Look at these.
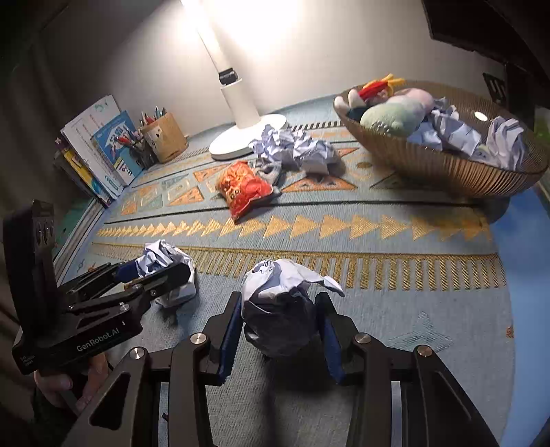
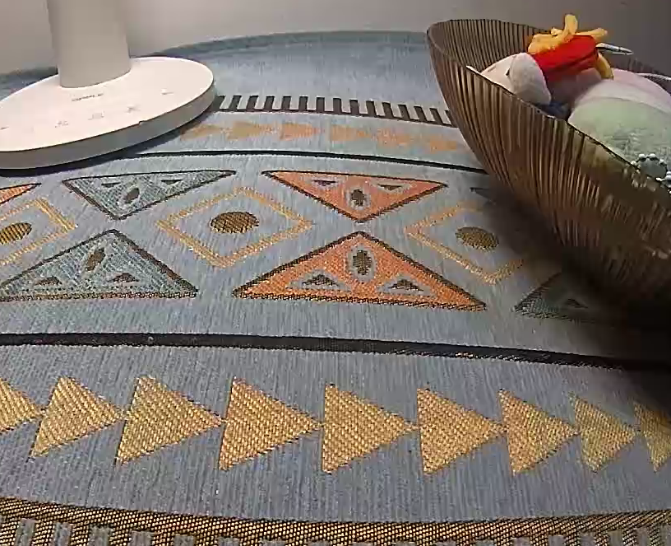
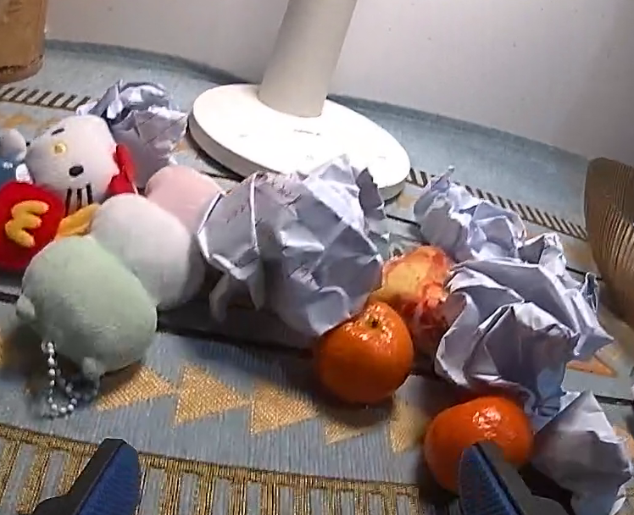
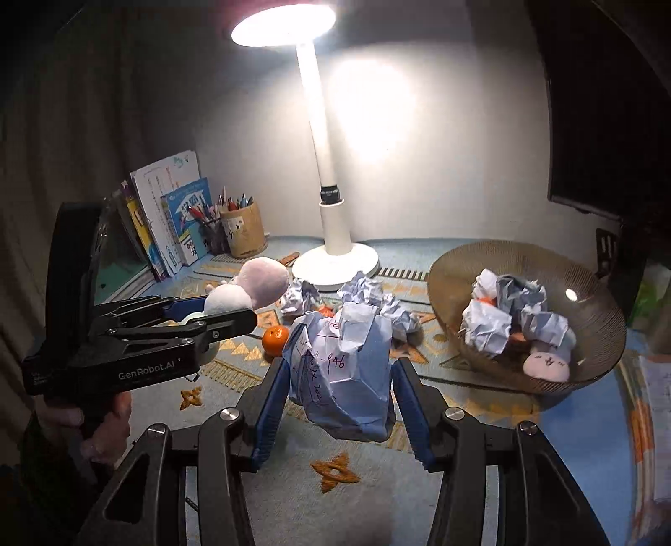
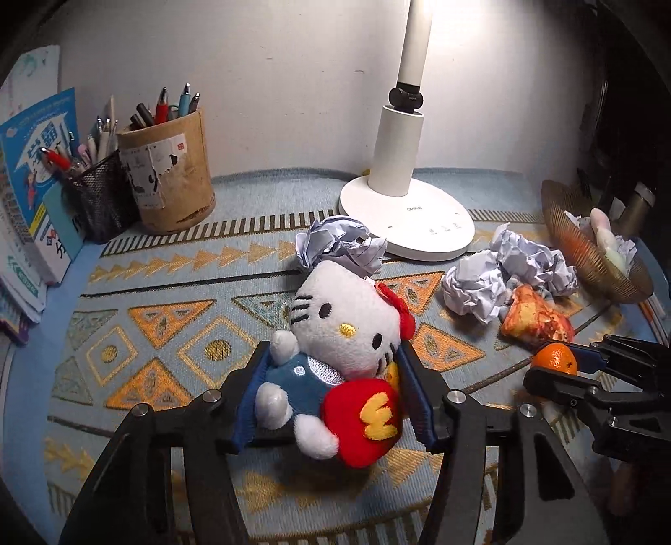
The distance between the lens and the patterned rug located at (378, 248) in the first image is 15 cm.
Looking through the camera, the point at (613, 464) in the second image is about 13 cm away.
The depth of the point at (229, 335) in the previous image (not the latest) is 16 cm.
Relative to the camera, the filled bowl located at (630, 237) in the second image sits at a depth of 13 cm.
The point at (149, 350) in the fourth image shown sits 10 cm from the camera.
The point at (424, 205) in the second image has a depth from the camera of 22 cm.
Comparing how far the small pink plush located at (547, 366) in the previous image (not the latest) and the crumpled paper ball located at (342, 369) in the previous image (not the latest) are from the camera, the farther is the small pink plush.
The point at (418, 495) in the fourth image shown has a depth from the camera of 16 cm.
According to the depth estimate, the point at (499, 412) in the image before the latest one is 20 cm from the camera.
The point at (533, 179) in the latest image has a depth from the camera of 38 cm.
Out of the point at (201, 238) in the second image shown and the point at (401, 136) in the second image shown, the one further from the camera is the point at (401, 136) in the second image shown.
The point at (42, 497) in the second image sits 10 cm from the camera.
